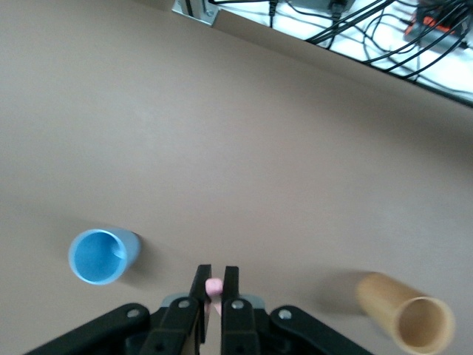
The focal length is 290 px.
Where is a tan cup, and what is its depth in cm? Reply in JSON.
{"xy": [419, 322], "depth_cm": 44.4}
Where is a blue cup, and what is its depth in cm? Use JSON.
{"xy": [102, 254], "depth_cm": 48.1}
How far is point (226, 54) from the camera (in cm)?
53.7
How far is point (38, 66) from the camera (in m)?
0.530
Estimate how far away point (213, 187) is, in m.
0.523
